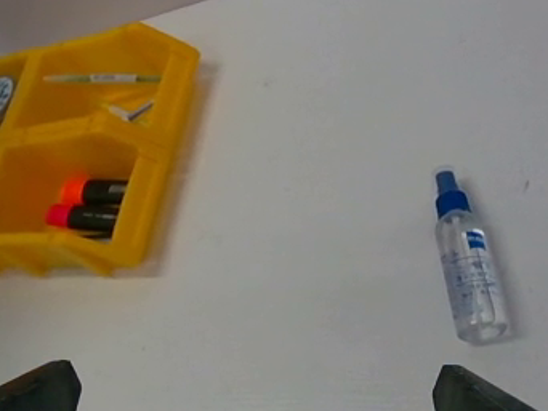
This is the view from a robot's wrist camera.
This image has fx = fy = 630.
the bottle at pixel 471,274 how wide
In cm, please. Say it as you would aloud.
Three centimetres
